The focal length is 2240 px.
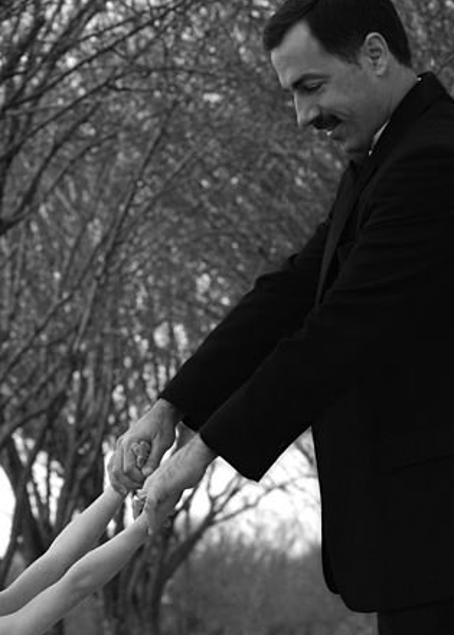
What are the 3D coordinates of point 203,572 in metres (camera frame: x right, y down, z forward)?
(-0.64, 7.07, 61.94)

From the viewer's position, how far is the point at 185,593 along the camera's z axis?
166ft

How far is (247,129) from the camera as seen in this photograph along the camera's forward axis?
790 inches

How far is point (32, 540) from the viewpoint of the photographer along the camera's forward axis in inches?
1162

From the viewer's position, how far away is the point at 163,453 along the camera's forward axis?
15.2 ft

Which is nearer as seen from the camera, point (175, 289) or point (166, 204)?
point (166, 204)

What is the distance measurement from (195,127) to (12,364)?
9.02 feet

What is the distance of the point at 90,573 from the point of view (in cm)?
434

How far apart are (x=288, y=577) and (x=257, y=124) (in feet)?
145

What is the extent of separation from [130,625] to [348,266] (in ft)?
92.3

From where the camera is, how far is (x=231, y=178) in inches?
860

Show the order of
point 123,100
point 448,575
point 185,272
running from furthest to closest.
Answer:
point 185,272 → point 123,100 → point 448,575

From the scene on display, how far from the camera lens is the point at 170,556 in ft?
107

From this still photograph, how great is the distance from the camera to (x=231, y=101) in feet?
63.9

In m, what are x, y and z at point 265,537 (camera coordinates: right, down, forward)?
(1.08, 6.04, 61.38)

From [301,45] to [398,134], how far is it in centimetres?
29

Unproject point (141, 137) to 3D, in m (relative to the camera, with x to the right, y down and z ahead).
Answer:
(-0.79, -1.65, 20.77)

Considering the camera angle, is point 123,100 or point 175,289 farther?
point 175,289

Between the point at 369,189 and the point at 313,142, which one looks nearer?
the point at 369,189

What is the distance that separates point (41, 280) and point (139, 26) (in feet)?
29.6

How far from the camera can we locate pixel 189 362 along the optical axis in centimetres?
465

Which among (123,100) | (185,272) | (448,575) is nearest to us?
(448,575)

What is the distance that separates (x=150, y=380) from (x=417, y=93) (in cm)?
2417
